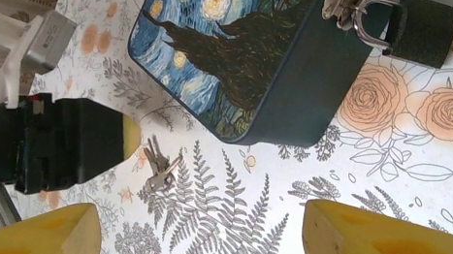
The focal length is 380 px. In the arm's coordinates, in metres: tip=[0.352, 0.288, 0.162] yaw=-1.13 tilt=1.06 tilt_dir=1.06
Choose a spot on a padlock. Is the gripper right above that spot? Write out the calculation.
Padlock: pixel (421, 26)
Where the gripper would land: (408, 212)
Gap right in the picture ≈ 0.031 m
Gap up in the picture ≈ 0.084 m
Picture right, in the arm's axes = (cos(yaw), sin(yaw)) = (cos(-1.13), sin(-1.13)) = (0.427, -0.904)
Picture up, in the arm's axes = (-sin(yaw), cos(yaw)) = (0.904, 0.427)
Move = gap right × picture right + gap up × picture up = 0.031 × (0.427, -0.904) + 0.084 × (0.904, 0.427) = (0.089, 0.008) m
Target = tip + move = (0.352, 0.288) + (0.089, 0.008) = (0.441, 0.296) m
Distance to move = √(0.089² + 0.008²) = 0.089 m
Lined up (within 0.02 m)? 0.089 ≥ 0.02, so no
